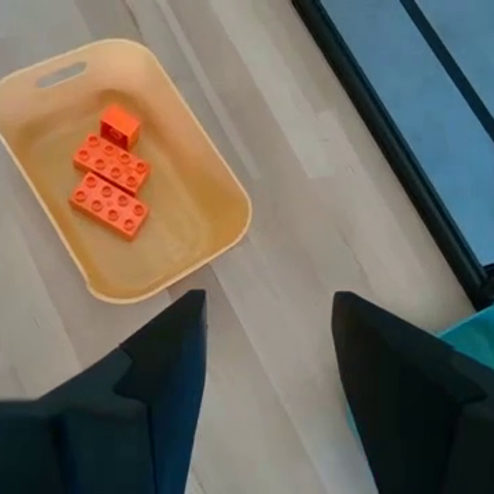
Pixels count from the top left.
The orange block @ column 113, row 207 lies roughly 31.3cm from the fingertips.
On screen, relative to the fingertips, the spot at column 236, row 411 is lower.
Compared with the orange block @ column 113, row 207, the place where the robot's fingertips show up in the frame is lower.
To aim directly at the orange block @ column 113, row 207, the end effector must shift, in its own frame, down.
